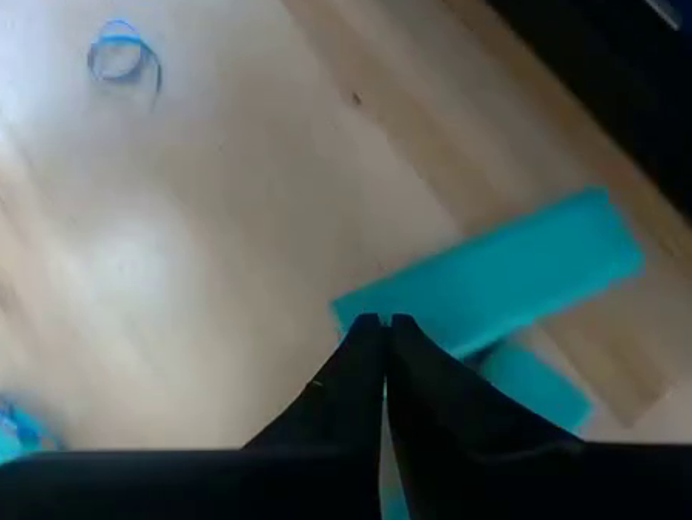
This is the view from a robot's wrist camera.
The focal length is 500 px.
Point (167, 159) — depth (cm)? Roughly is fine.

approximately 14 centimetres

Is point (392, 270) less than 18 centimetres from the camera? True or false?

true

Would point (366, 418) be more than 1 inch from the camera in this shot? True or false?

true

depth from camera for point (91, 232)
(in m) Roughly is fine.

approximately 0.13 metres

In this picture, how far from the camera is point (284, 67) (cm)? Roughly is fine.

approximately 15 centimetres

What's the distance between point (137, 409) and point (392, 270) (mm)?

approximately 72 millimetres

